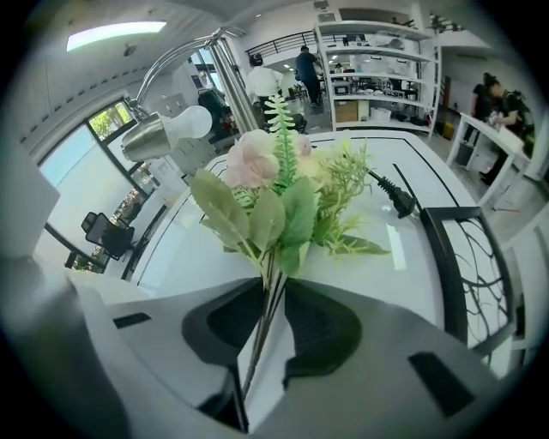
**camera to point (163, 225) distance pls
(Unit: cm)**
I'd say 25.9 cm.

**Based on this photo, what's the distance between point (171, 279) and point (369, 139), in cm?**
It comes to 44.0 cm.

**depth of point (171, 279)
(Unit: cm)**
Roughly 15.6 cm from the viewpoint.

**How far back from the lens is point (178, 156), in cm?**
Approximately 224.3 cm.

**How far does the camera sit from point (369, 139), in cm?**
About 21.0 cm.

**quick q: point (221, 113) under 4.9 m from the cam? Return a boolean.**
True

